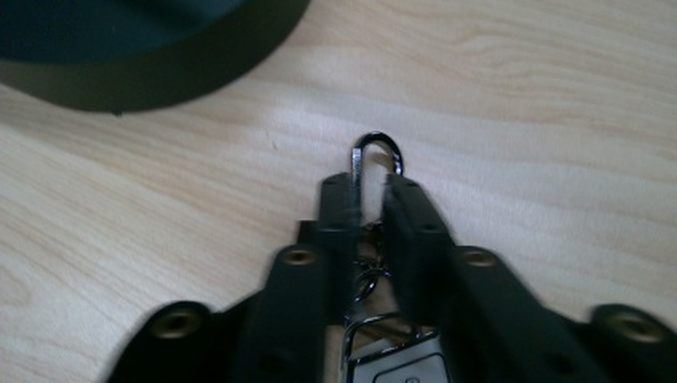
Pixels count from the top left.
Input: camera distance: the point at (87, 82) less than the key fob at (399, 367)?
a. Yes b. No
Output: b. No
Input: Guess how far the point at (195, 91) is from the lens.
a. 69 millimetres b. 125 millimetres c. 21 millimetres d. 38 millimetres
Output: b. 125 millimetres
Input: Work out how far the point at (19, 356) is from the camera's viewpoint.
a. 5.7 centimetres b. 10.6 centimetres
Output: b. 10.6 centimetres
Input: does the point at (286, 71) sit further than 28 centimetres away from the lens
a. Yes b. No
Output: b. No
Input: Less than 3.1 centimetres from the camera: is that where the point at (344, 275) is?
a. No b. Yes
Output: a. No
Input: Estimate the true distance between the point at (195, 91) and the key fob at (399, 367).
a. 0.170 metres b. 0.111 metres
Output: b. 0.111 metres
